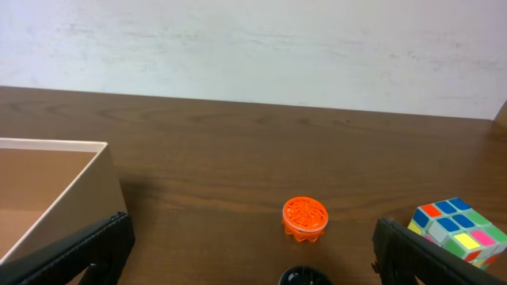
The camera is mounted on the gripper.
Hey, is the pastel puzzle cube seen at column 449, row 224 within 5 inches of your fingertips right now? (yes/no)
No
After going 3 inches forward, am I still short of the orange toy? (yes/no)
Yes
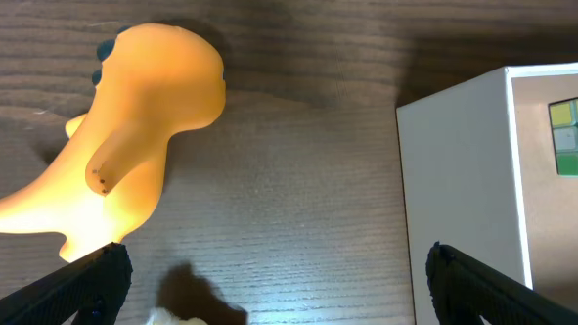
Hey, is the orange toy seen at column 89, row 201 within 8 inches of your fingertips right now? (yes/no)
Yes
